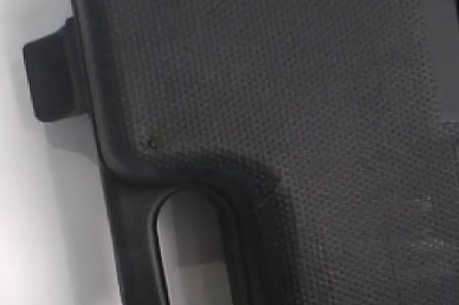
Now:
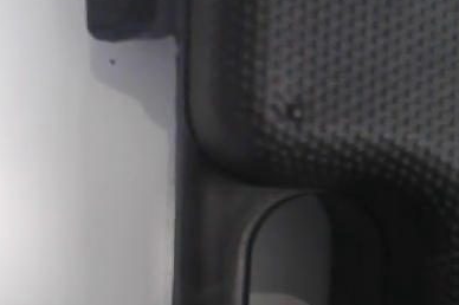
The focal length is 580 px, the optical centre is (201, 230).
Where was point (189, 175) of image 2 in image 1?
moved
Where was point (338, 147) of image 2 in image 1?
moved
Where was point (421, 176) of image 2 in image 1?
moved
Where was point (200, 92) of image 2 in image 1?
moved
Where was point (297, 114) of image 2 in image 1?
moved
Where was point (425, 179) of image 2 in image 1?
moved
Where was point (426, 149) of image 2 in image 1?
moved
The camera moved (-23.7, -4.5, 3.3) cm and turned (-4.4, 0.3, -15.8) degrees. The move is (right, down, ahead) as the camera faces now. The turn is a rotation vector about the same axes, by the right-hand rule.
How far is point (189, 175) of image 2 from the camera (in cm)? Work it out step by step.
In image 1: it moved, so can't triangulate
Estimated depth ≈ 11.0 cm
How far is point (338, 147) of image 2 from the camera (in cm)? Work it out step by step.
In image 1: it moved, so can't triangulate
Estimated depth ≈ 9.6 cm
